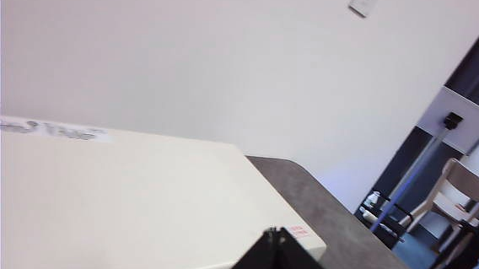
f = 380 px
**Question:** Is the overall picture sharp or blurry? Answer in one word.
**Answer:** Blurry

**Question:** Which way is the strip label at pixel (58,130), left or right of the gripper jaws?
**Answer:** left

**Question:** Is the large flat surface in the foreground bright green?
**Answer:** No, the large flat surface is a pale white colour.

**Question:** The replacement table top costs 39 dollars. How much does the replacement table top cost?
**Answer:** The replacement table top costs 39 dollars.

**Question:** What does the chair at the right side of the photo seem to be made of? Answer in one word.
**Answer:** Wood

